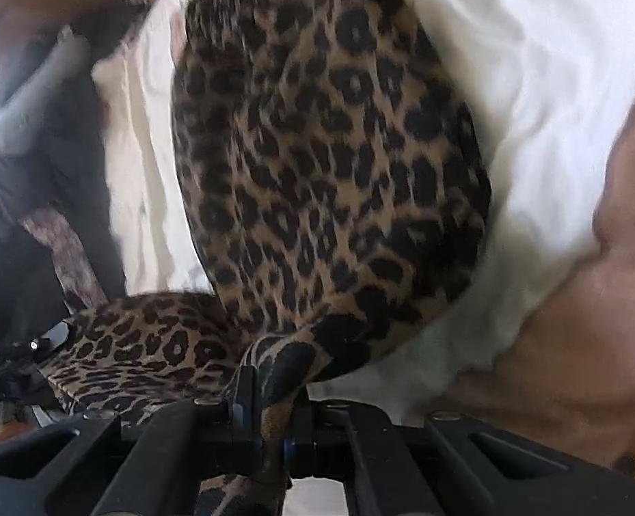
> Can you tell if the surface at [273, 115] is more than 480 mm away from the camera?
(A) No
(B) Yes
(A) No
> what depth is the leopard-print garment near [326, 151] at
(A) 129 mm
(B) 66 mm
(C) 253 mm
(C) 253 mm
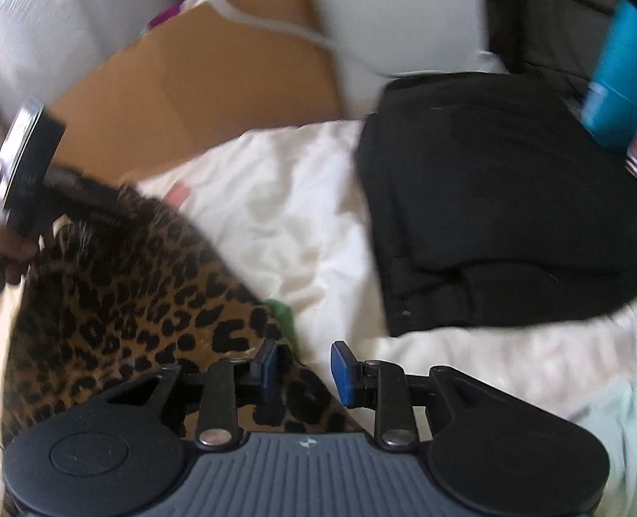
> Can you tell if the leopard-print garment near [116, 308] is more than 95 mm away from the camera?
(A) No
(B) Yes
(B) Yes
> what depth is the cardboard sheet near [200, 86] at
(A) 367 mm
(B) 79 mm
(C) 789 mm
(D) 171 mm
(A) 367 mm
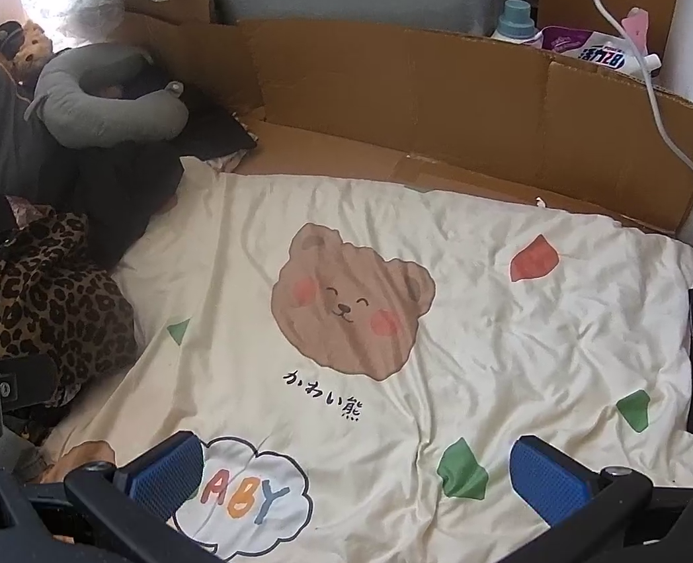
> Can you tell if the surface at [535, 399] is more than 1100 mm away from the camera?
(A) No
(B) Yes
(A) No
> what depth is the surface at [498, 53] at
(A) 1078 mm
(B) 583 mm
(B) 583 mm
